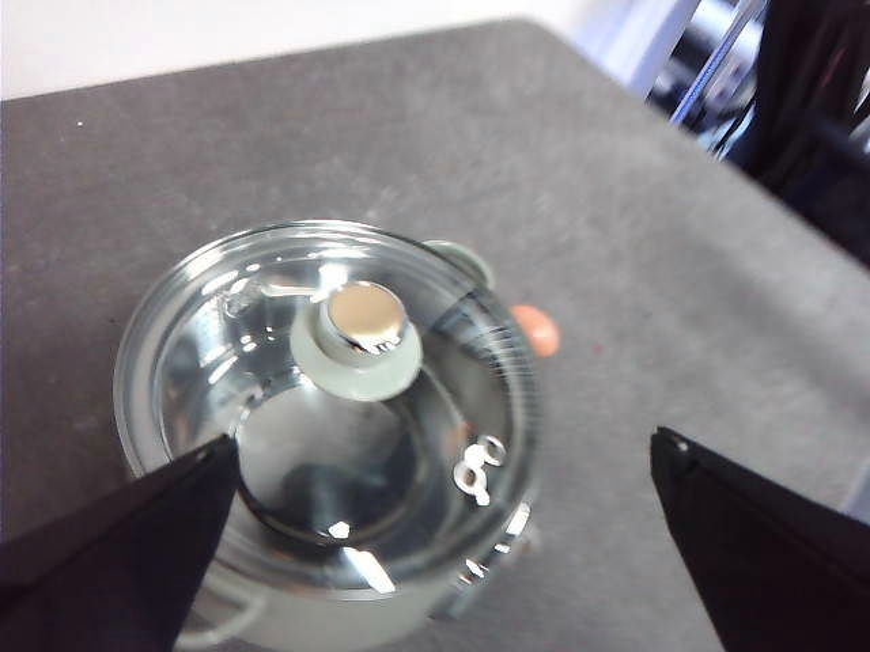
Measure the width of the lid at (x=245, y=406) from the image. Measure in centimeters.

23.2 cm

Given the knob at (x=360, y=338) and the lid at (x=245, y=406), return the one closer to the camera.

the knob

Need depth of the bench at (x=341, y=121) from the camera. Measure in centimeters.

71.4 cm

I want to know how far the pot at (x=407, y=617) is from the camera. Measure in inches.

11.9 in

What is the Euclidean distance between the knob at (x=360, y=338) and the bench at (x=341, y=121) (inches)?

19.0 in

